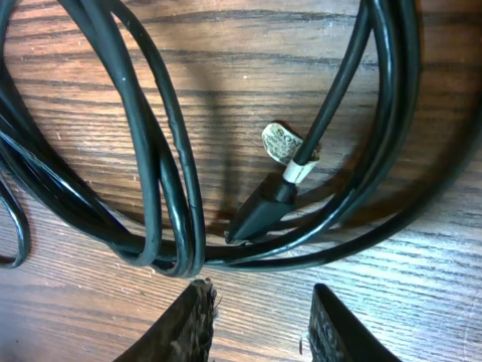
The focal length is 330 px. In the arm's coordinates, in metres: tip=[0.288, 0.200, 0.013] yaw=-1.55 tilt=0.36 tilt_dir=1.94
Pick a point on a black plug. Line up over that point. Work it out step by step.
Black plug: pixel (266, 209)
Going straight down, the gripper lands at: (281, 261)
Offset right in the image ≈ -0.005 m
Offset up in the image ≈ 0.022 m
Image right, in the arm's axes = (cos(yaw), sin(yaw)) = (cos(-1.55), sin(-1.55)) = (0.021, -1.000)
Image up, in the arm's axes = (-sin(yaw), cos(yaw)) = (1.000, 0.021)
Move = offset right × image right + offset up × image up = -0.005 × (0.021, -1.000) + 0.022 × (1.000, 0.021) = (0.022, 0.005) m
Target = tip + move = (0.288, 0.200) + (0.022, 0.005) = (0.310, 0.205) m
Length of the move = √(0.022² + 0.005²) = 0.023 m
Lined up to begin with (within 0.02 m)? 0.023 ≥ 0.02, so no
